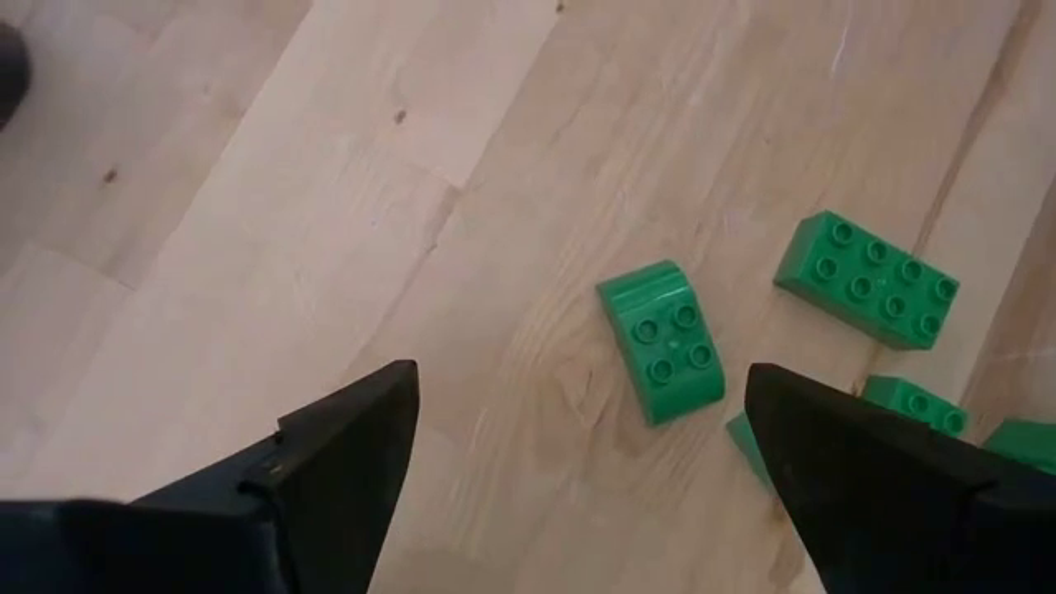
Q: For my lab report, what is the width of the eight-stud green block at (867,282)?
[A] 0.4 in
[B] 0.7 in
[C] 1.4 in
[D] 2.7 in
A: [C]
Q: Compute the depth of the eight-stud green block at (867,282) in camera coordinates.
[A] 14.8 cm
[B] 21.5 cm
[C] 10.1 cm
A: [B]
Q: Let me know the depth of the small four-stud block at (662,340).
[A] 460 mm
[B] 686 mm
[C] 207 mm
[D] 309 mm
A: [C]
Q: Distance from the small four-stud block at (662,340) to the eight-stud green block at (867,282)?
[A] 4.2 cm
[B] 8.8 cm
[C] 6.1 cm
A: [B]
